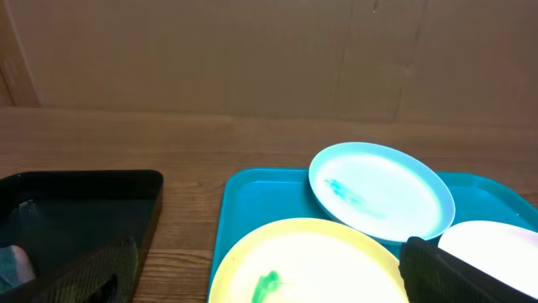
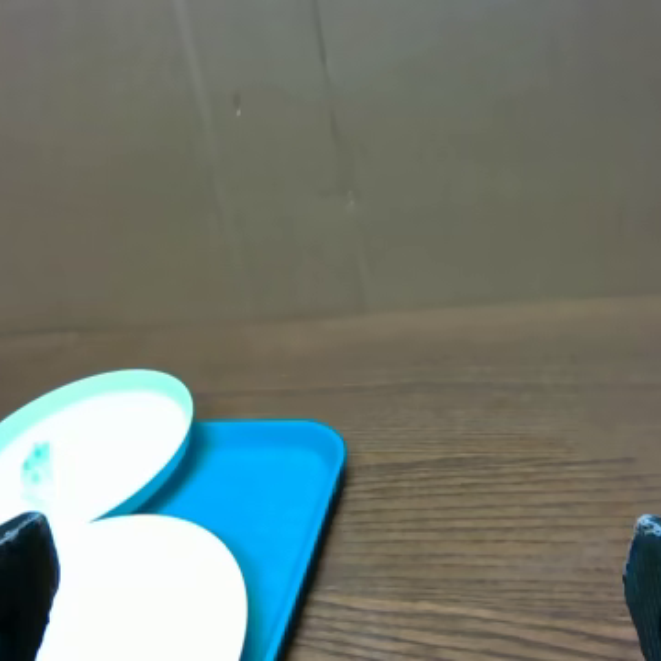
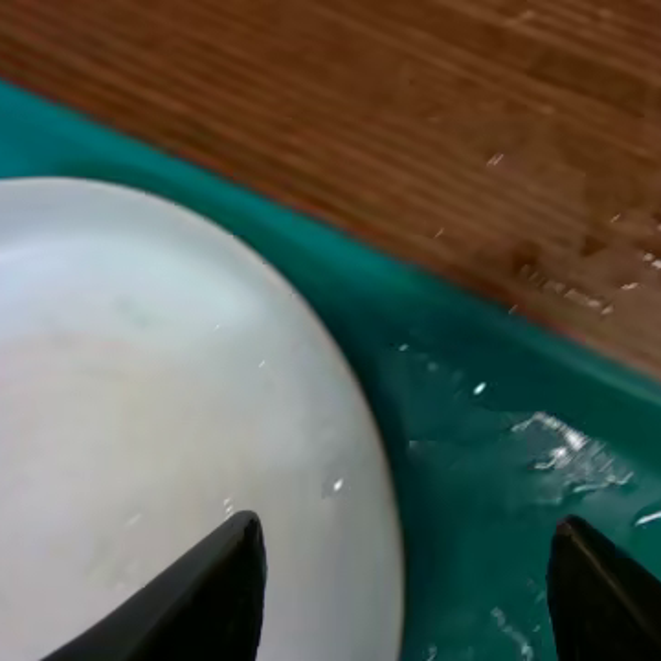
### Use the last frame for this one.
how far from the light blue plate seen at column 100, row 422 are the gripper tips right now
About 10 cm

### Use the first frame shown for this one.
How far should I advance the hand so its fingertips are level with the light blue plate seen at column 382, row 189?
About 25 cm

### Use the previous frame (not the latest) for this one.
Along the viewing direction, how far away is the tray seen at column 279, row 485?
About 41 cm

